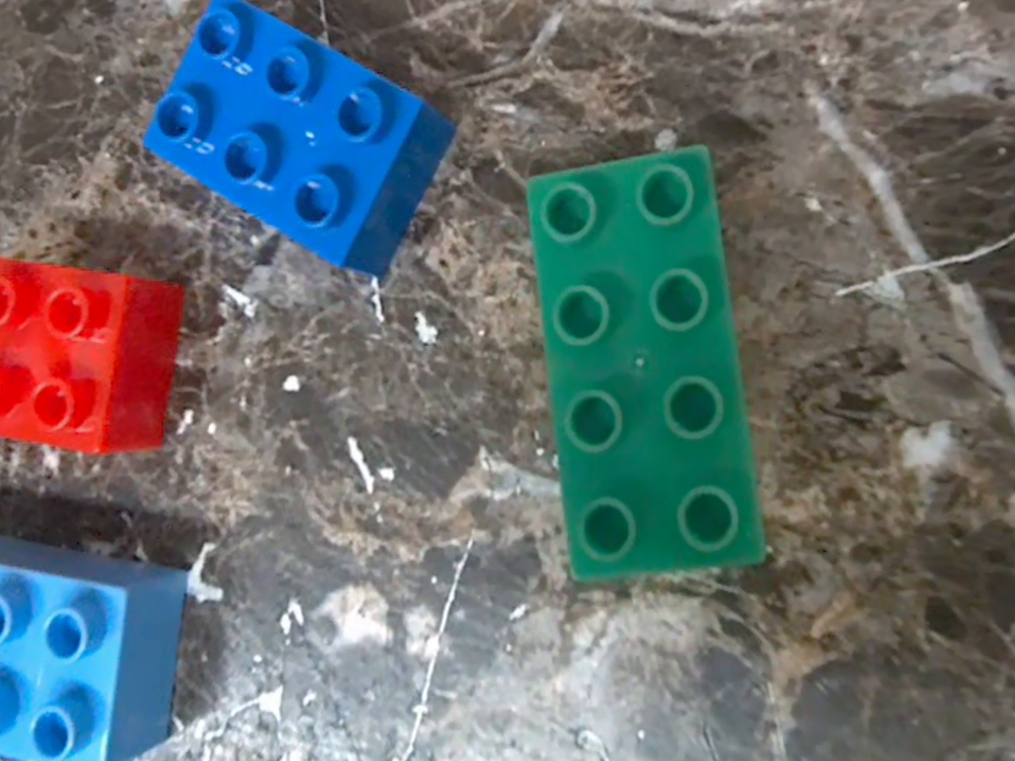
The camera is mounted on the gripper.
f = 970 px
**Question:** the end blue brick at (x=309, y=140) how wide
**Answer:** ~0.032 m.

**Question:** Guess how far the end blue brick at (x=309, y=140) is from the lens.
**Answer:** ~0.177 m.

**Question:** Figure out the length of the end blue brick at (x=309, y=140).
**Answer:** ~0.052 m.

